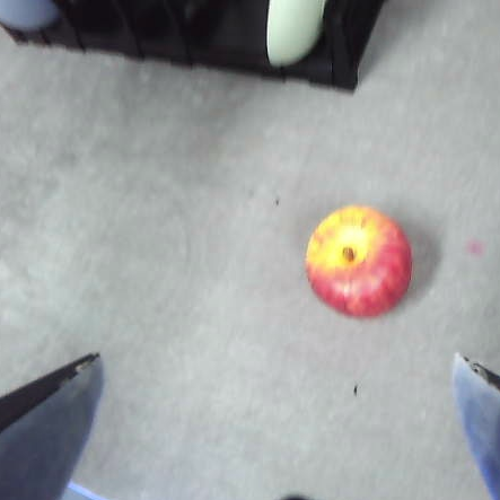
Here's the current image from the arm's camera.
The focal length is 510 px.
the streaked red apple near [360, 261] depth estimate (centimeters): 32.6
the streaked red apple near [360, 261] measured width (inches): 2.8
